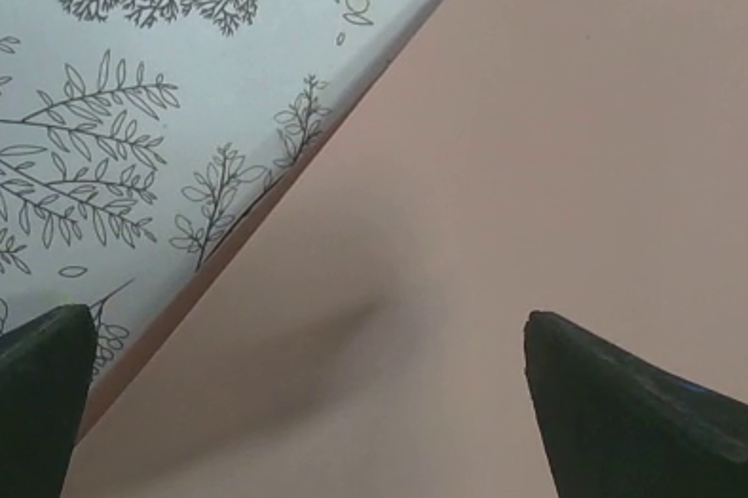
Along the approach axis only, how far from the fingertips to the brown cardboard folder? (in mm)
72
Which way must you shift to be aligned with the brown cardboard folder: left or right?
right
